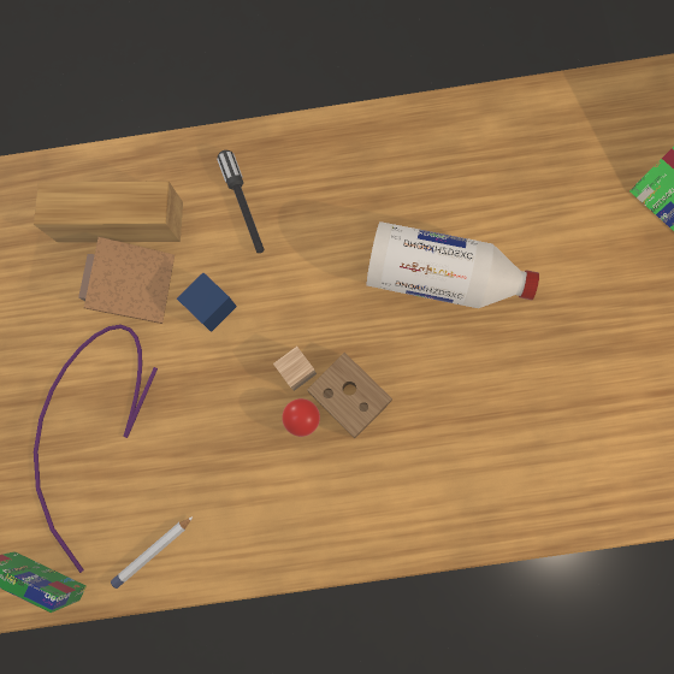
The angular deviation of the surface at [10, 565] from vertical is 0°.
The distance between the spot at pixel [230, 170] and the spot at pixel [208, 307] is 17.0 centimeters.
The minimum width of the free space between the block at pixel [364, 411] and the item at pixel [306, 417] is 0.5 centimeters.
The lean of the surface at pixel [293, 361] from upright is 90°.
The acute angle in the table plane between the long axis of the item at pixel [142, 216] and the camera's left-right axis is 1°.
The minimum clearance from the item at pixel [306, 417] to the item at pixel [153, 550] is 13.4 centimeters.
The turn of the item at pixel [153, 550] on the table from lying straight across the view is 41°.
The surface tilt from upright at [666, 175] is 28°.
